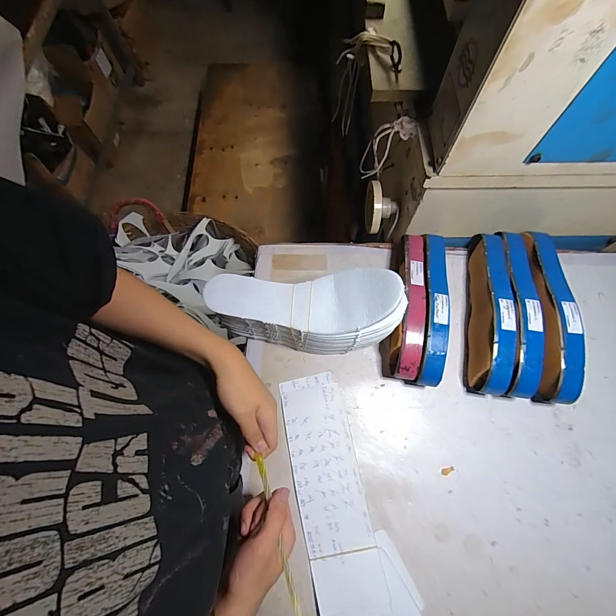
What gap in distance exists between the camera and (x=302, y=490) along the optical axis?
0.475 meters

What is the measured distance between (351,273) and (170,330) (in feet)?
0.803

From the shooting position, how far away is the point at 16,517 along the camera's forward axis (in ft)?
0.600

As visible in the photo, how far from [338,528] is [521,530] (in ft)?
0.866

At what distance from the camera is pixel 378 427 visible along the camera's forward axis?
509 millimetres

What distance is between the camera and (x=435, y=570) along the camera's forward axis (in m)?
0.448

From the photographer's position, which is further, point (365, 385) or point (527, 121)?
point (365, 385)

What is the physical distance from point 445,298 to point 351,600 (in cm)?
43.5

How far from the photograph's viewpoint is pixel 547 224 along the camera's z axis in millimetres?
571

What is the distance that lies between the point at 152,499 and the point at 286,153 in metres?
1.598

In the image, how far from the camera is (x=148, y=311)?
377mm

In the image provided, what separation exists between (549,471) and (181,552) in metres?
0.522

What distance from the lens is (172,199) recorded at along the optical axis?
1686mm

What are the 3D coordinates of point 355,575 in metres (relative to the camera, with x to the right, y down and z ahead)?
(0.065, 0.366, 0.438)

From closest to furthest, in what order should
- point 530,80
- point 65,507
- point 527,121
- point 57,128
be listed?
1. point 65,507
2. point 530,80
3. point 527,121
4. point 57,128

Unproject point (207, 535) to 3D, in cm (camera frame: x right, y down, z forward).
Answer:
(-9.6, 21.7, 30.6)

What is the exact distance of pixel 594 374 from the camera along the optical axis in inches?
21.19

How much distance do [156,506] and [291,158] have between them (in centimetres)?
157.7

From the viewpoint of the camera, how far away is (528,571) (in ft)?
1.464

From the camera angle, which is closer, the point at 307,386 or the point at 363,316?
the point at 363,316

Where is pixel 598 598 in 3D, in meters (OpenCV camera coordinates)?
(0.394, 0.395, 0.435)

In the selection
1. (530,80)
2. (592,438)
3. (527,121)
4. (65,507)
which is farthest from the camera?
(592,438)

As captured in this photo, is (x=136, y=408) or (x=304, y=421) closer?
(x=136, y=408)
